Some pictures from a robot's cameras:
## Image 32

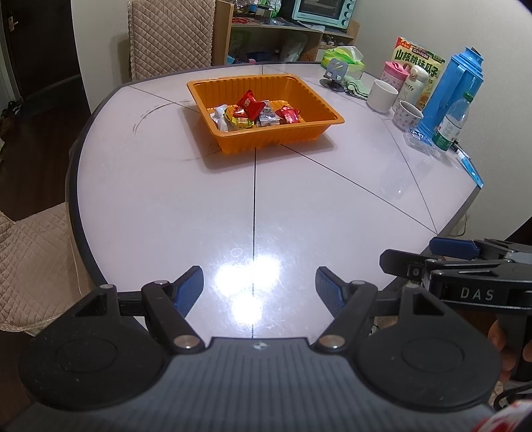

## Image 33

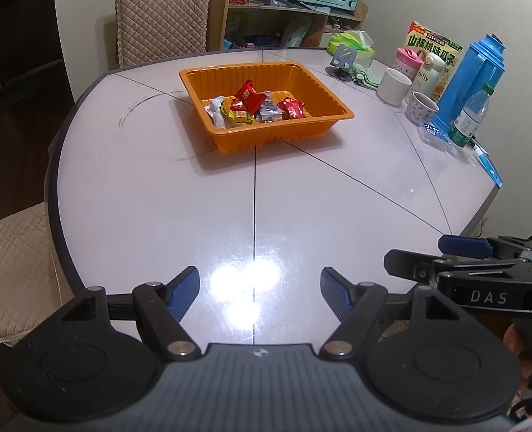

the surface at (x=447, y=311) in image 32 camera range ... 6.2 cm
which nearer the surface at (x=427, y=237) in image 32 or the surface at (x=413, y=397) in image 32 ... the surface at (x=413, y=397) in image 32
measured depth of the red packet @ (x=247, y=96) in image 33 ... 47.0 cm
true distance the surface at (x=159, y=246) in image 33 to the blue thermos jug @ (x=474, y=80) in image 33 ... 80.2 cm
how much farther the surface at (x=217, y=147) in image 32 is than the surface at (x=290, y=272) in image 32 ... 12.3 cm
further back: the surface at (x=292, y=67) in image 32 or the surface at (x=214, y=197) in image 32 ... the surface at (x=292, y=67) in image 32
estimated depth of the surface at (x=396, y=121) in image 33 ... 61.5 cm
